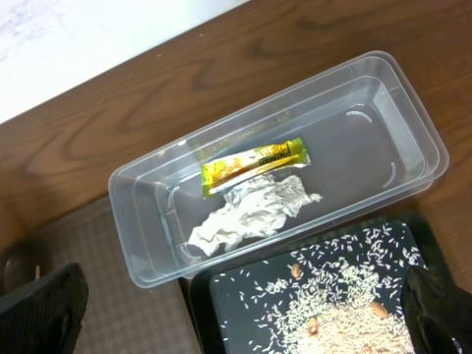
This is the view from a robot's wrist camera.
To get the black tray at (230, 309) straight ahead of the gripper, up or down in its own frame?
down
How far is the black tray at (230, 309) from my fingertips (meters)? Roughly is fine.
around 0.32 meters
